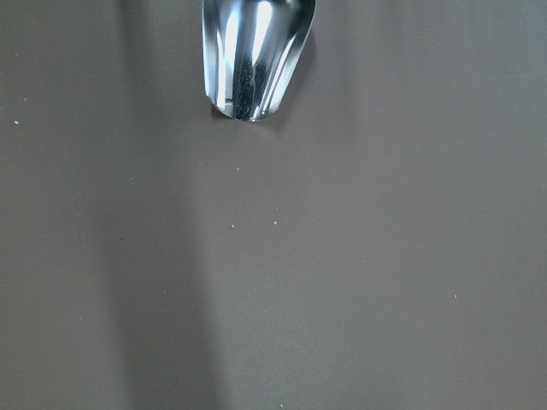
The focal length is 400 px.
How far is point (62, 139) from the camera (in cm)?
37.3
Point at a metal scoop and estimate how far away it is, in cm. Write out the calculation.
Pixel: (253, 38)
Edge pixels: (203, 60), (297, 60)
Size in pixels = 297 − 203 = 94 px
True size ≈ 8.3 cm
Distance from the camera = focal length × true size / size in pixels = 400 × 8.3 / 94 = 35.3 cm
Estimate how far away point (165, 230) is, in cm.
37.8
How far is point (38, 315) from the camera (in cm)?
37.7
